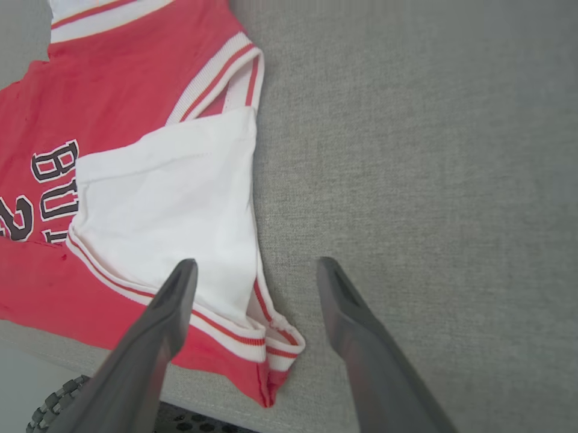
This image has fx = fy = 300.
> closer to camera: the surface at (19, 318) or the surface at (383, 210)?
the surface at (383, 210)
> Find how much deeper the surface at (251, 165) is than the surface at (333, 177) in this image. Report lengths in cm.
~2.1 centimetres
> depth of the surface at (29, 247)
Report lengths in cm.
~21.9 centimetres
